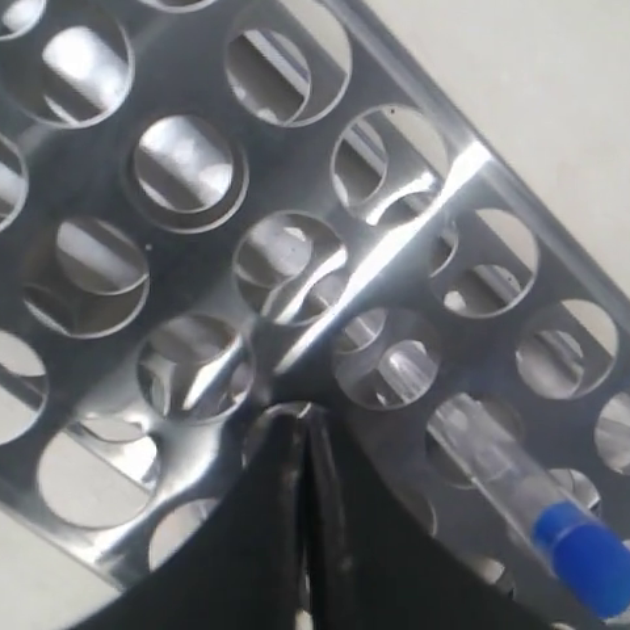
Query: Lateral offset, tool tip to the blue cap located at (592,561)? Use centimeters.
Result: 4.4 centimeters right.
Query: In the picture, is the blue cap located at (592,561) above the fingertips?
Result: No.
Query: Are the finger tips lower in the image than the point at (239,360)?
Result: Yes.
